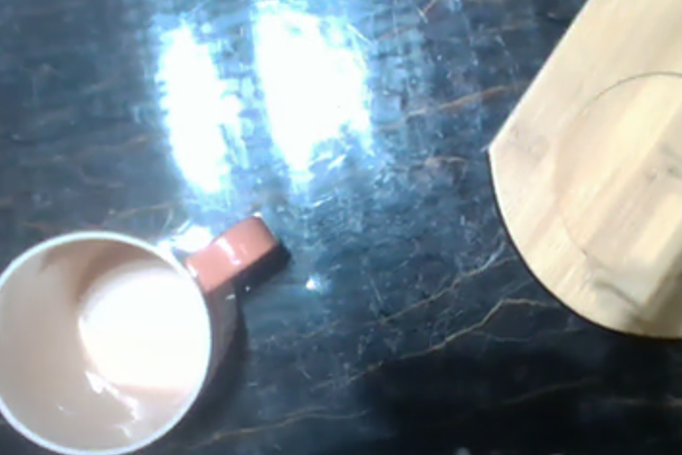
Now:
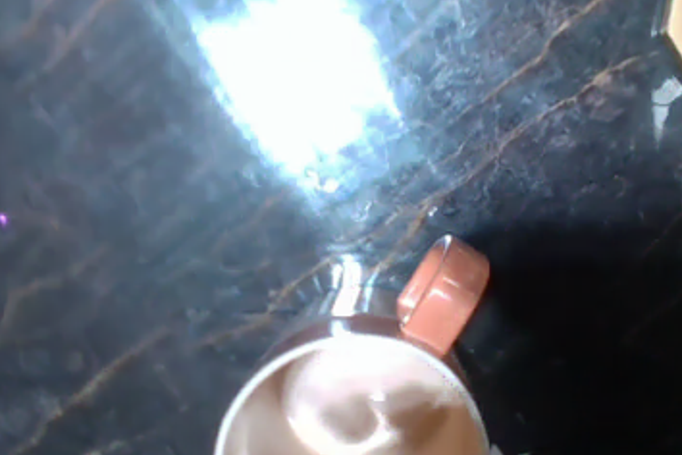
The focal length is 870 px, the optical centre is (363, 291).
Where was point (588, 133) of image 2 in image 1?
[406, 198]
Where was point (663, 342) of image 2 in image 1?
[399, 382]
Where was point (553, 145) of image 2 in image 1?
[378, 195]
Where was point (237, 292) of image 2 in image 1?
[83, 197]
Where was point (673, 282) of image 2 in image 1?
[424, 339]
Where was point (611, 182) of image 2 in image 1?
[408, 242]
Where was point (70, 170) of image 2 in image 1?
out of view
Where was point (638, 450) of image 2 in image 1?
out of view
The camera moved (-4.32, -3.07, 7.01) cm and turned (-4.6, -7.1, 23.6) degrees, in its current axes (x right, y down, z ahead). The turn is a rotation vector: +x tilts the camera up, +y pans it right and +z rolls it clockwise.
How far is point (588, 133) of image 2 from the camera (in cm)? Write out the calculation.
In image 1: (406, 198)
Lens distortion: small
Without the rotation = (406, 198) rotated by (4.6, 7.1, -23.6) degrees = (457, 95)
Shift in x = 457 - 588 = -131 px
Pixels from centre = 457 - 363 = 94 px
Depth = (focal length * move right - pixels from centre * move ahead) / shift = (870 * (-4.32) - 94 * 7.01) / (-131) = (-3758.4 - 658.94) / (-131) = -4417.34 / (-131) = 33.7 cm
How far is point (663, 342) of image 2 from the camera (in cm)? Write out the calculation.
In image 1: (399, 382)
Lens distortion: small
Without the rotation = (399, 382) rotated by (4.6, 7.1, -23.6) degrees = (524, 270)
Shift in x = 524 - 663 = -139 px
Pixels from centre = 524 - 363 = 161 px
Depth = (focal length * move right - pixels from centre * move ahead) / shift = (870 * (-4.32) - 161 * 7.01) / (-139) = (-3758.4 - 1128.61) / (-139) = -4887.01 / (-139) = 35.2 cm
